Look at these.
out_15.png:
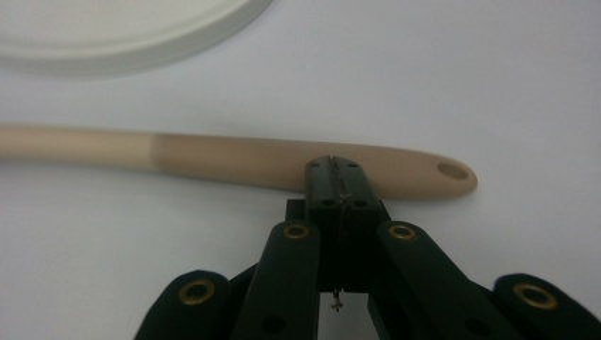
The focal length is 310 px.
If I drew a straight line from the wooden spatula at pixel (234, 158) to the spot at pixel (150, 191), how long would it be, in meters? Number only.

0.040

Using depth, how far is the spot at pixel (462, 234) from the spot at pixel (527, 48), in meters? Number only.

0.128

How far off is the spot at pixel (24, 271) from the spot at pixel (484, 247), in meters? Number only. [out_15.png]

0.168

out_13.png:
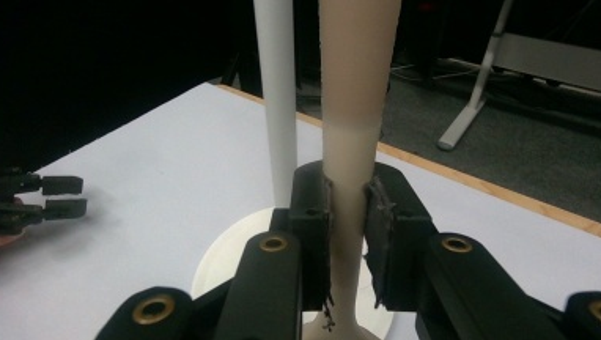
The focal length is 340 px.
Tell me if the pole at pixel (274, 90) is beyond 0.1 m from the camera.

yes

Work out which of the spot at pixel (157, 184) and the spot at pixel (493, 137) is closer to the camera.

spot at pixel (157, 184)

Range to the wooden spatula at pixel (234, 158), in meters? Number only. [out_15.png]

0.113

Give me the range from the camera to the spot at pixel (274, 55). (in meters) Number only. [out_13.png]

0.183

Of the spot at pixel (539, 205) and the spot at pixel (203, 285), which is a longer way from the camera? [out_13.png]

spot at pixel (539, 205)

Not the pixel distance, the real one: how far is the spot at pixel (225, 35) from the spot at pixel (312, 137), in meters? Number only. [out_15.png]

0.076

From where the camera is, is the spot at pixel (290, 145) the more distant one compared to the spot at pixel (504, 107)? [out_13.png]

no

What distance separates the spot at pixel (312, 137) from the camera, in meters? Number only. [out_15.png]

0.139

